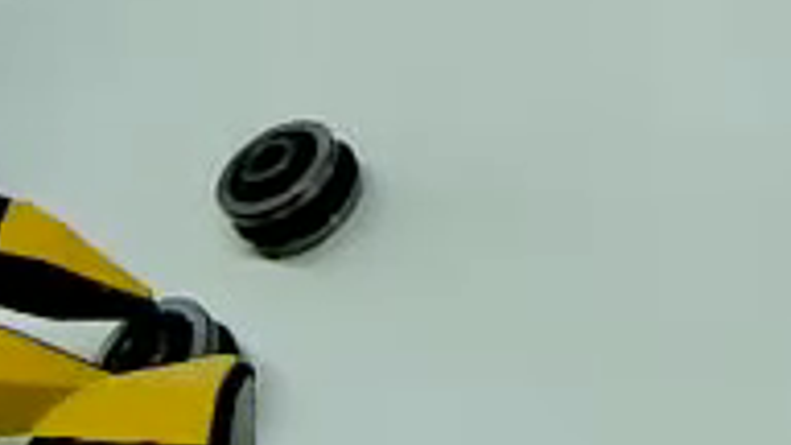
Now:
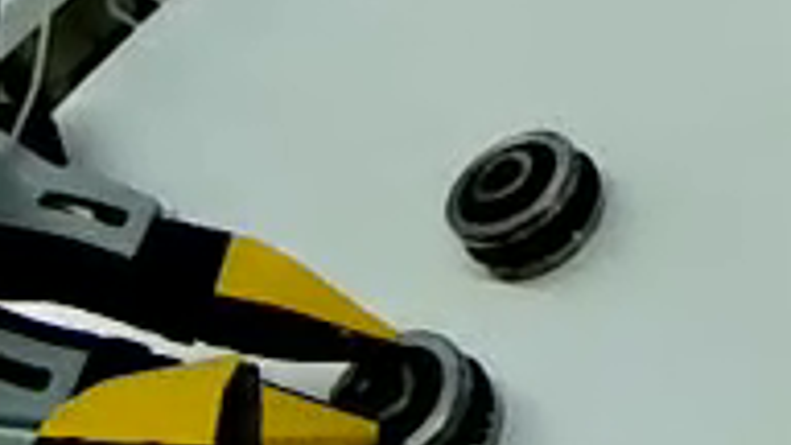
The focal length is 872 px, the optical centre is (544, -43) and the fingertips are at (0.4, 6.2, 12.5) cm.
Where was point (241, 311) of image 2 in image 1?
[13, 267]
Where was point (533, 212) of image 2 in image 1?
[292, 194]
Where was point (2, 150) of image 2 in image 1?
out of view
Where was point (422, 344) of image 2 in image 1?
[177, 309]
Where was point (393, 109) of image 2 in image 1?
[194, 90]
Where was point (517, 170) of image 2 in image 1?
[280, 155]
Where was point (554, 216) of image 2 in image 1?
[311, 199]
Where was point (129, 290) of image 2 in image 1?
out of view
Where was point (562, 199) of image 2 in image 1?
[319, 184]
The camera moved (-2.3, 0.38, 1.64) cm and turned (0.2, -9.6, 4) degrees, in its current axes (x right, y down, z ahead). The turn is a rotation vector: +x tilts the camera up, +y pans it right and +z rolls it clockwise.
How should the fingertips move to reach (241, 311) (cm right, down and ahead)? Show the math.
Same point in image 1: (13, 267)
Lens distortion: too large to triangulate
Depth: about 18.5 cm
Right of the camera: about -7.2 cm
Down from the camera: about 8.4 cm
From the fingertips = (right, down, depth) - fingertips = (-7.2, 8.4, 18.5) - (0.4, 6.2, 12.5) = (-7.6, 2.2, 6.0) cm
Between the fingers? no
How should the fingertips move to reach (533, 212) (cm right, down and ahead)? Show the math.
Same point in image 1: (292, 194)
Lens distortion: too large to triangulate
Depth: about 22.0 cm
Right of the camera: about -0.3 cm
Down from the camera: about 6.6 cm
From the fingertips = (right, down, depth) - fingertips = (-0.3, 6.6, 22.0) - (0.4, 6.2, 12.5) = (-0.7, 0.4, 9.5) cm
Between the fingers? no
